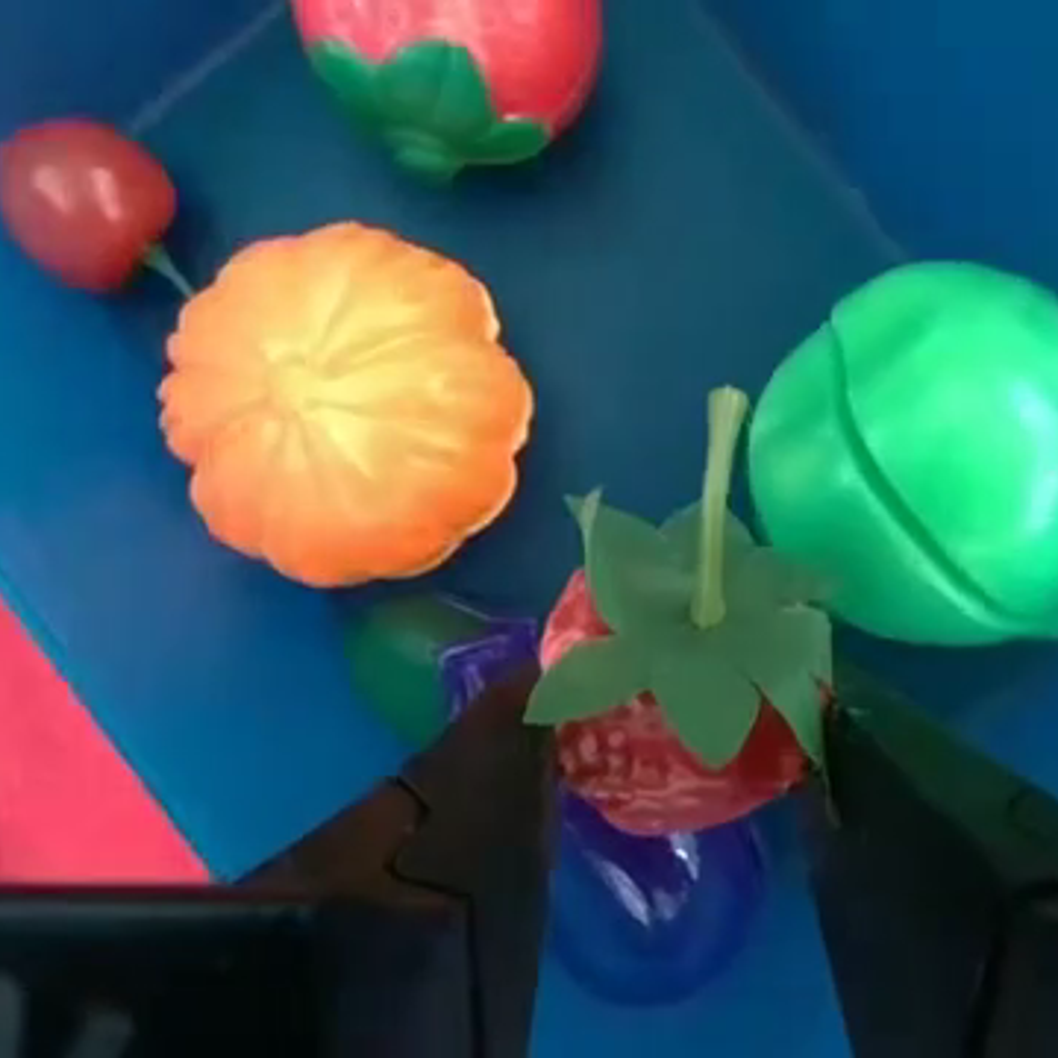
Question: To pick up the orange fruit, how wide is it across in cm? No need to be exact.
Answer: About 4 cm across.

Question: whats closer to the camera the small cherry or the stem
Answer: That's the stem.

